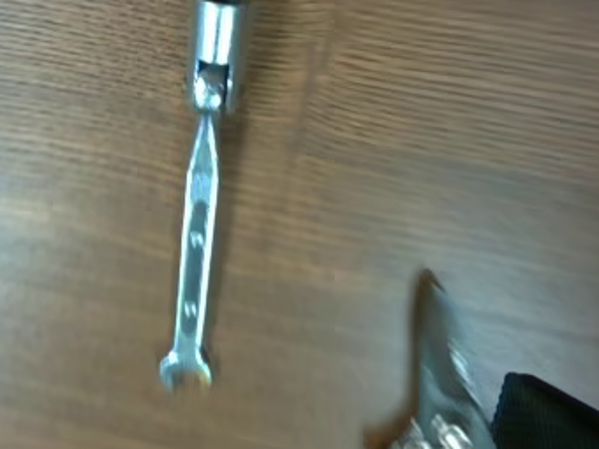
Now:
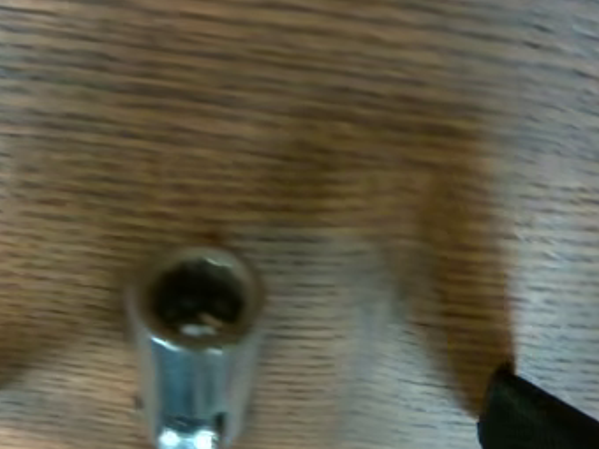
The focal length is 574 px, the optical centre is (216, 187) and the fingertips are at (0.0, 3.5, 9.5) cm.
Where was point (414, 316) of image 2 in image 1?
[338, 57]
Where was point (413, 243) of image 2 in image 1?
[332, 5]
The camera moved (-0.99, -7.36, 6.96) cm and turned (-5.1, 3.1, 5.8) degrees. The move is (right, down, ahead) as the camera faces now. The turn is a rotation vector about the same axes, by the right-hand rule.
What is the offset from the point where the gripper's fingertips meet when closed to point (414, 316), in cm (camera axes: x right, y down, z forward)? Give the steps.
Same point in image 1: (338, 57)
Lens distortion: small
With the camera's turn undone = (338, 57) rotated by (5.1, -3.1, -5.8) degrees = (292, -7)
Disparity in y = -7 - 316 = -323 px
Pixels from centre = -7 - 187 = -194 px
Depth = (focal length * move down - pixels from centre * move ahead) / disparity = (574 * (-7.36) - (-194) * 6.96) / (-323) = (-4224.64 - (-1350.24)) / (-323) = -2874.4 / (-323) = 8.9 cm
Right of the camera = (x - centre x) * depth / focal length = (414 - 216) * 8.9 / 574 = 3.1 cm
Down from the camera = (y - centre y) * depth / focal length = (316 - 187) * 8.9 / 574 = 2.0 cm
Offset = (right, down, depth) - fingertips = (3.1, 2.0, 8.9) - (0.0, 3.5, 9.5) = (3.1, -1.5, -0.6) cm
Is that point where the fingertips would close? maybe
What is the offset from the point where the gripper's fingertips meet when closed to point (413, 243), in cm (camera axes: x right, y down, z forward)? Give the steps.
Same point in image 1: (332, 5)
Lens distortion: small
With the camera's turn undone = (332, 5) rotated by (5.1, -3.1, -5.8) degrees = (281, -61)
Disparity in y = -61 - 243 = -304 px
Pixels from centre = -61 - 187 = -248 px
Depth = (focal length * move down - pixels from centre * move ahead) / disparity = (574 * (-7.36) - (-248) * 6.96) / (-304) = (-4224.64 - (-1726.08)) / (-304) = -2498.56 / (-304) = 8.2 cm
Right of the camera = (x - centre x) * depth / focal length = (413 - 216) * 8.2 / 574 = 2.8 cm
Down from the camera = (y - centre y) * depth / focal length = (243 - 187) * 8.2 / 574 = 0.8 cm
Offset = (right, down, depth) - fingertips = (2.8, 0.8, 8.2) - (0.0, 3.5, 9.5) = (2.8, -2.7, -1.3) cm
Is that point where the fingertips would close? no
